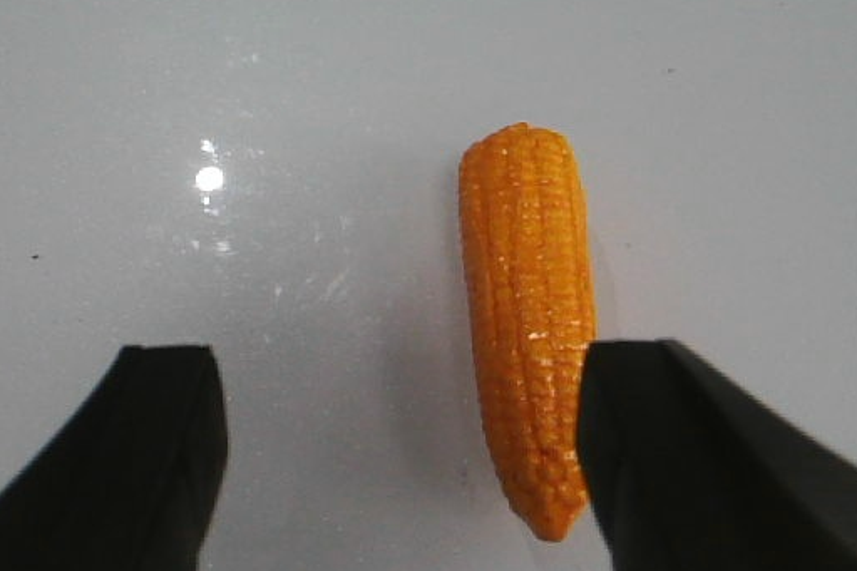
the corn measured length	5.3in.
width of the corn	1.5in.
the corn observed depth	10.9in.
